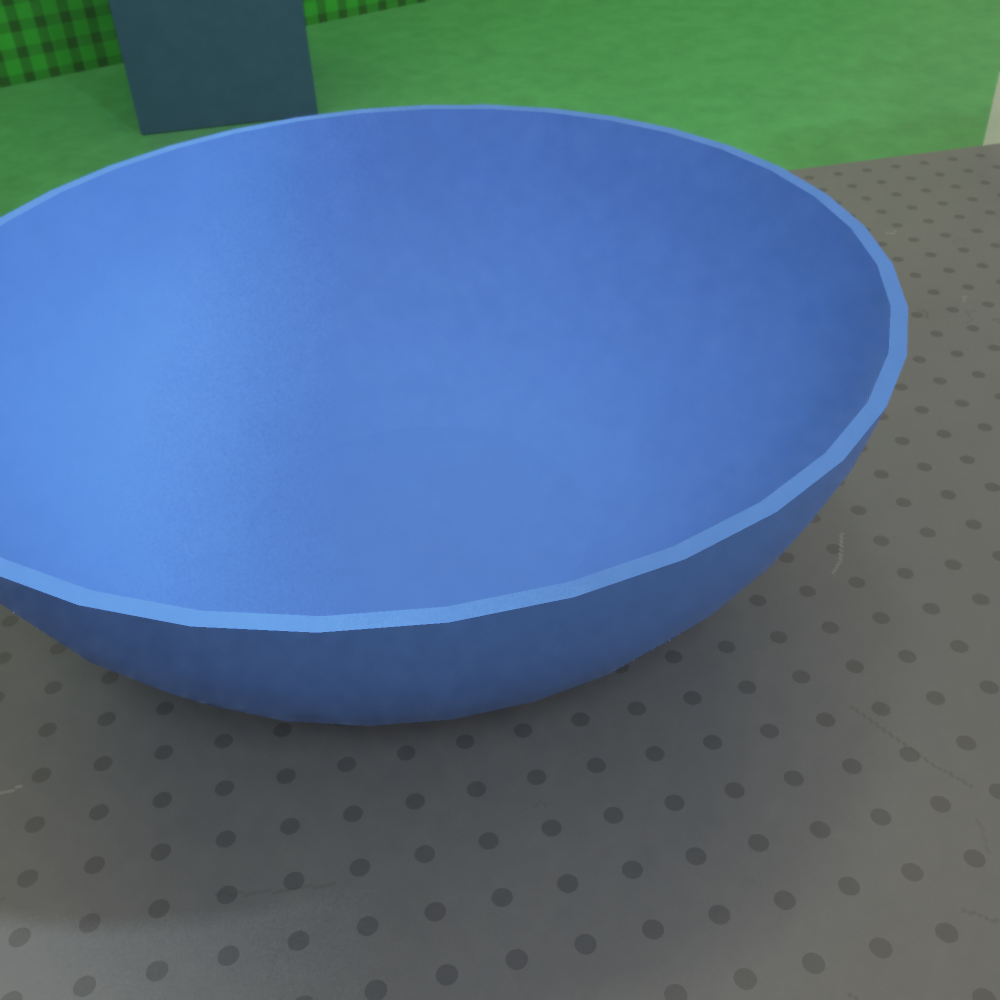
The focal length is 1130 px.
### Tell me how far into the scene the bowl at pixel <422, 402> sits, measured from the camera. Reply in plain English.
From the lens, the bowl at pixel <422, 402> is about 11.7 inches away.

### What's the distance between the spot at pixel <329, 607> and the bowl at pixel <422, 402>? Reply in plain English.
The estimated distance from the bowl at pixel <422, 402> to the spot at pixel <329, 607> is 3.0 inches.

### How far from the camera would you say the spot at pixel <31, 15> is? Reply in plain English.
The spot at pixel <31, 15> lies at roughly 102.7 inches from the camera.

